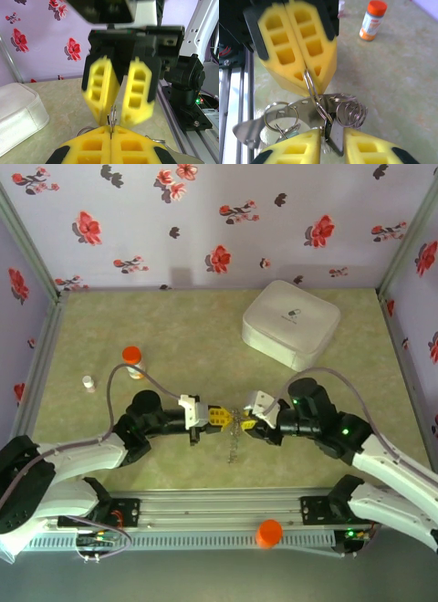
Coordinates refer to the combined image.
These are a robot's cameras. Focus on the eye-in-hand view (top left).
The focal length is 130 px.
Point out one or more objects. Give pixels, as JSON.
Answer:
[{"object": "keyring", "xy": [112, 118]}]

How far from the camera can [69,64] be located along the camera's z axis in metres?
0.722

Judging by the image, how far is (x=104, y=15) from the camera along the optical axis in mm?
105

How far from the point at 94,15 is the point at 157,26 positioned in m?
0.063

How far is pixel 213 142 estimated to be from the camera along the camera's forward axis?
28.5 centimetres

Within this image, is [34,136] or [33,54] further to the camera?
[33,54]

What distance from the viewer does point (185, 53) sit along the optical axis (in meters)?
0.321

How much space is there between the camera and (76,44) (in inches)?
26.49

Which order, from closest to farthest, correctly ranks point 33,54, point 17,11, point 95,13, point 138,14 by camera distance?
point 95,13 → point 138,14 → point 17,11 → point 33,54

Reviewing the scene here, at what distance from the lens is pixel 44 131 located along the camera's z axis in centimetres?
38.6

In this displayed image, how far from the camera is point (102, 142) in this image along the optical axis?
69 mm

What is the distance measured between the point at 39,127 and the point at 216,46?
771 millimetres

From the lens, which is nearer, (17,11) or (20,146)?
(20,146)

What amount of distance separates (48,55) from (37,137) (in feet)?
1.523

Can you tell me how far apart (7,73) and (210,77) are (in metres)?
0.962

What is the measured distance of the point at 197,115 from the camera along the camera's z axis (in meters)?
0.339

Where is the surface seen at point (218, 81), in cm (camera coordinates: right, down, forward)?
(39.4, -0.3, 47.9)

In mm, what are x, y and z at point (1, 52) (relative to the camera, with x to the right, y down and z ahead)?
(-560, -152, 688)
